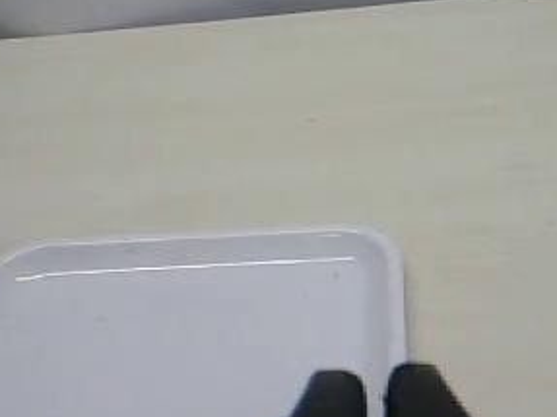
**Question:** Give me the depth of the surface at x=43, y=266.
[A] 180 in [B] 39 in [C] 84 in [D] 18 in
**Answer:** D

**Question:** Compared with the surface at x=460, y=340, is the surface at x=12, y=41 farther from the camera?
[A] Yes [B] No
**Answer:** A

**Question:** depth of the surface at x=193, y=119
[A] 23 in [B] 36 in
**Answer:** A

